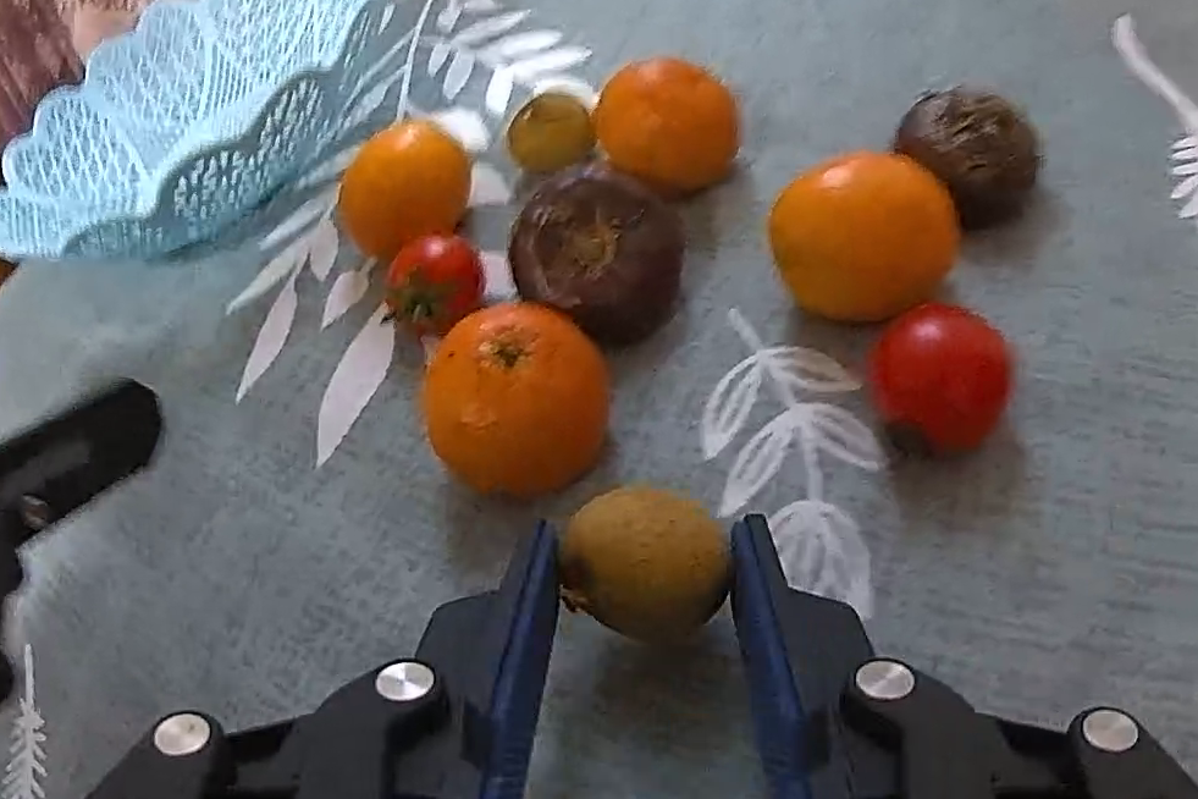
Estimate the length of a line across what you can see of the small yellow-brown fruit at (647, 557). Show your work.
Physical size: about 2.4 cm
Edges: (622, 634), (669, 493)
Size in the image = sqrt((669 - 622)^2 + (634 - 493)^2) = 149 px
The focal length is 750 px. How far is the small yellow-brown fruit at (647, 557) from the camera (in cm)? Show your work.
Depth = focal length * physical size / size in the image = 750 * 2.4 / 149 = 12.1 cm
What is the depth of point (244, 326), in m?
0.219
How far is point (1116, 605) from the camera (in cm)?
11.2
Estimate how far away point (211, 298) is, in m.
0.235
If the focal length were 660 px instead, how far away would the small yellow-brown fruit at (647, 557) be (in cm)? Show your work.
Depth = focal length * physical size / size in the image = 660 * 2.4 / 149 = 10.6 cm
